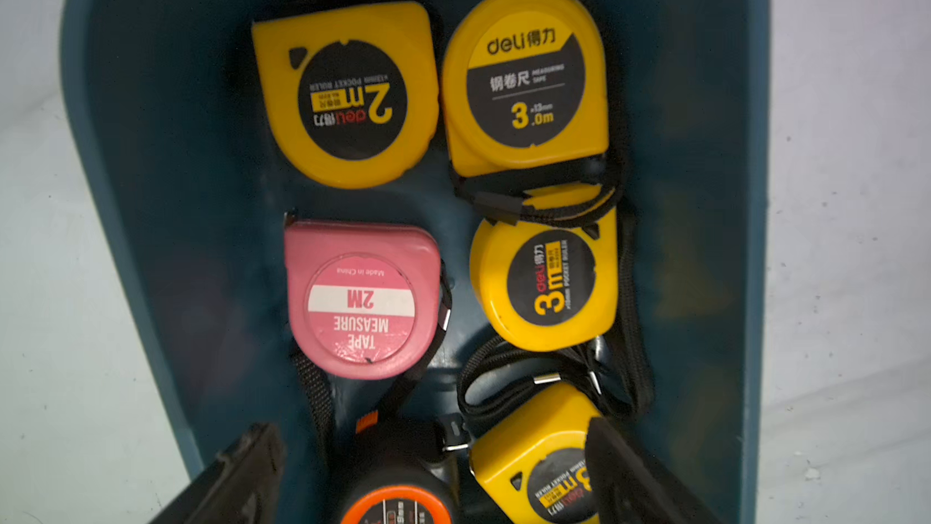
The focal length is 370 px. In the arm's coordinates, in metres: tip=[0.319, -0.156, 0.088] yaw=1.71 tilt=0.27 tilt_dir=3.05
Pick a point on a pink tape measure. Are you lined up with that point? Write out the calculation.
Pink tape measure: pixel (361, 299)
Where the gripper would land: (409, 332)
Gap right in the picture: about -0.018 m
Gap up in the picture: about 0.013 m
Picture right, in the arm's axes = (cos(yaw), sin(yaw)) = (cos(1.71), sin(1.71)) = (-0.139, 0.990)
Picture up, in the arm's axes = (-sin(yaw), cos(yaw)) = (-0.990, -0.139)
Move = gap right * picture right + gap up * picture up = -0.018 * (-0.139, 0.990) + 0.013 * (-0.990, -0.139) = (-0.010, -0.020) m
Goal = tip + move = (0.319, -0.156) + (-0.010, -0.020) = (0.309, -0.176) m
Length of the move = sqrt((-0.010)^2 + (-0.020)^2) = 0.022 m
Lined up (within 0.02 m)? 0.022 >= 0.02, so no
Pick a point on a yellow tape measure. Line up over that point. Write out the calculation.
Yellow tape measure: pixel (542, 472)
Where the gripper would land: (409, 332)
Gap right in the picture: about 0.052 m
Gap up in the picture: about -0.054 m
Picture right, in the arm's axes = (cos(yaw), sin(yaw)) = (cos(1.71), sin(1.71)) = (-0.139, 0.990)
Picture up, in the arm's axes = (-sin(yaw), cos(yaw)) = (-0.990, -0.139)
Move = gap right * picture right + gap up * picture up = 0.052 * (-0.139, 0.990) + (-0.054) * (-0.990, -0.139) = (0.046, 0.059) m
Goal = tip + move = (0.319, -0.156) + (0.046, 0.059) = (0.365, -0.097) m
Length of the move = sqrt(0.046^2 + 0.059^2) = 0.075 m
Lined up before moving (within 0.02 m)? 0.075 >= 0.02, so no
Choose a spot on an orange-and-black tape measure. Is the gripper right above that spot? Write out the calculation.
Orange-and-black tape measure: pixel (393, 515)
Where the gripper would land: (409, 332)
Gap right in the picture: about -0.008 m
Gap up in the picture: about -0.063 m
Picture right, in the arm's axes = (cos(yaw), sin(yaw)) = (cos(1.71), sin(1.71)) = (-0.139, 0.990)
Picture up, in the arm's axes = (-sin(yaw), cos(yaw)) = (-0.990, -0.139)
Move = gap right * picture right + gap up * picture up = -0.008 * (-0.139, 0.990) + (-0.063) * (-0.990, -0.139) = (0.063, 0.001) m
Goal = tip + move = (0.319, -0.156) + (0.063, 0.001) = (0.382, -0.155) m
Length of the move = sqrt(0.063^2 + 0.001^2) = 0.063 m
Lined up (within 0.02 m)? 0.063 >= 0.02, so no
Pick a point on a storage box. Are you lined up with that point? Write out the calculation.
Storage box: pixel (142, 131)
Where the gripper would land: (409, 332)
Gap right in the picture: about -0.072 m
Gap up in the picture: about 0.072 m
Picture right, in the arm's axes = (cos(yaw), sin(yaw)) = (cos(1.71), sin(1.71)) = (-0.139, 0.990)
Picture up, in the arm's axes = (-sin(yaw), cos(yaw)) = (-0.990, -0.139)
Move = gap right * picture right + gap up * picture up = -0.072 * (-0.139, 0.990) + 0.072 * (-0.990, -0.139) = (-0.061, -0.081) m
Goal = tip + move = (0.319, -0.156) + (-0.061, -0.081) = (0.258, -0.237) m
Length of the move = sqrt((-0.061)^2 + (-0.081)^2) = 0.101 m
Lined up (within 0.02 m)? 0.101 >= 0.02, so no
